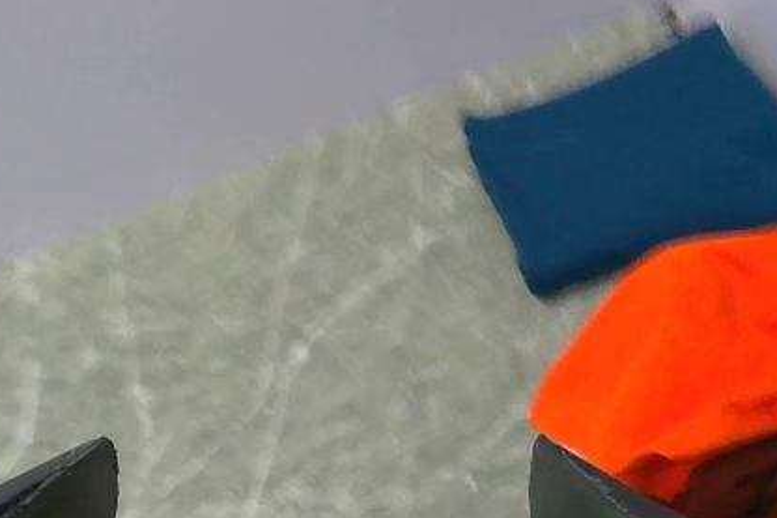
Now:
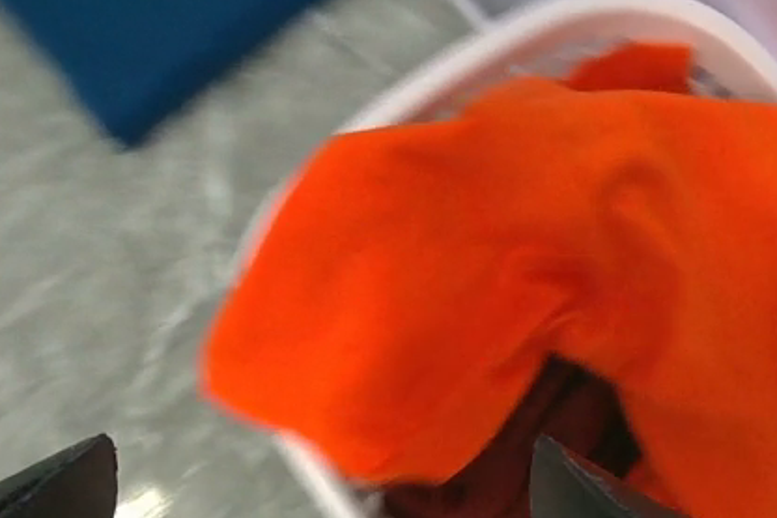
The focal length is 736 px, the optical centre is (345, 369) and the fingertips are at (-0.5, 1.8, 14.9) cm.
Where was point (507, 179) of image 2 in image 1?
out of view
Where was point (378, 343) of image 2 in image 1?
[652, 385]
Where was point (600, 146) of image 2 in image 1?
out of view
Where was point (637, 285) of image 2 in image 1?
out of view
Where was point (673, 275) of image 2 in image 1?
out of view
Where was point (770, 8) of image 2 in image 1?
out of view
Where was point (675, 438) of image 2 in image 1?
out of view
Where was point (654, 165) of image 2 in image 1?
out of view
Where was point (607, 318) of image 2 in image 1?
out of view
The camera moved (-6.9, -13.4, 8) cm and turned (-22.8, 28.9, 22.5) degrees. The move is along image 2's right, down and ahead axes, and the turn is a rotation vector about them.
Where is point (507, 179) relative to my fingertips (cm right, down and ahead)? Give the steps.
Same point in image 1: out of view, so can't triangulate
Estimated depth ≈ 21.0 cm
Right of the camera = (x − centre x) × depth ÷ focal length = (507 − 345) × 21.0 ÷ 736 = 4.6 cm
Down from the camera = (y − centre y) × depth ÷ focal length = (179 − 369) × 21.0 ÷ 736 = -5.4 cm
Offset = (right, down, depth) − fingertips = (4.6, -5.4, 21.0) − (-0.5, 1.8, 14.9) = (5.1, -7.2, 6.1) cm
Between the fingers? no
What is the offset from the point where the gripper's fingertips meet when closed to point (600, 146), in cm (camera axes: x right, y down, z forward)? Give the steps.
Same point in image 1: out of view, so can't triangulate
Estimated depth ≈ 21.3 cm
Right of the camera = (x − centre x) × depth ÷ focal length = (600 − 345) × 21.3 ÷ 736 = 7.4 cm
Down from the camera = (y − centre y) × depth ÷ focal length = (146 − 369) × 21.3 ÷ 736 = -6.5 cm
Offset = (right, down, depth) − fingertips = (7.4, -6.5, 21.3) − (-0.5, 1.8, 14.9) = (7.9, -8.3, 6.4) cm
Between the fingers? no
